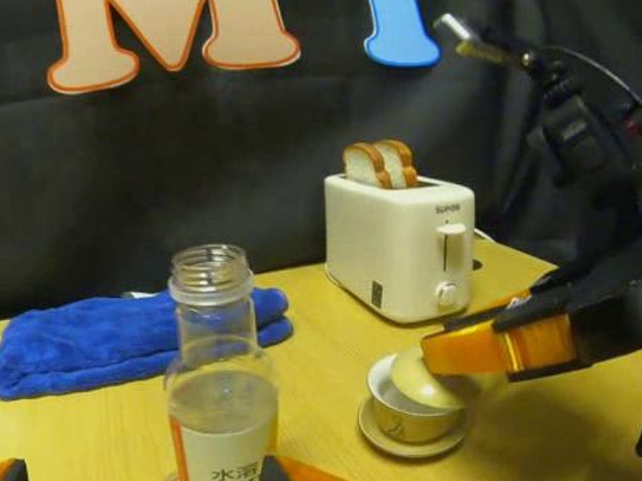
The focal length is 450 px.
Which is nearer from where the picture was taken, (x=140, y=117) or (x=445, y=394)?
(x=445, y=394)

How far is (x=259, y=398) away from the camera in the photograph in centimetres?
19.1

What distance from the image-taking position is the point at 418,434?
0.291 meters

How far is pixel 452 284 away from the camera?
0.503 metres

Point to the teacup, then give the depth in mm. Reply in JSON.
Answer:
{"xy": [413, 410], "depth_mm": 284}

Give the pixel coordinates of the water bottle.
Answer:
[221,401]

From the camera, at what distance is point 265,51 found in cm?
56.6

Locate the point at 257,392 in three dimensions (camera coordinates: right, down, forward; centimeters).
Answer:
(-2.6, 7.8, 19.0)

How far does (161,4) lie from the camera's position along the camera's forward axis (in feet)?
1.534

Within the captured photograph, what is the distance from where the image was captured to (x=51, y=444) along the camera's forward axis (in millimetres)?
282

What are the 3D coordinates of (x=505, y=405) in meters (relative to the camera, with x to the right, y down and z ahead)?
(0.185, 0.157, 0.361)

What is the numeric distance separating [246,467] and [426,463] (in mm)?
164

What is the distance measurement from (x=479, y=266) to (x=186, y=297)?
64.3 cm

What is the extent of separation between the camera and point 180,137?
55.2 centimetres

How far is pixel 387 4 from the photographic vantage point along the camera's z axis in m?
0.621

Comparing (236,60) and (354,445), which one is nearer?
(354,445)

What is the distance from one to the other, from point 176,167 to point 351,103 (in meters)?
0.299

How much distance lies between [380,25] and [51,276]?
0.656m

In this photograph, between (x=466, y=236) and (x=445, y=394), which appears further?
(x=466, y=236)
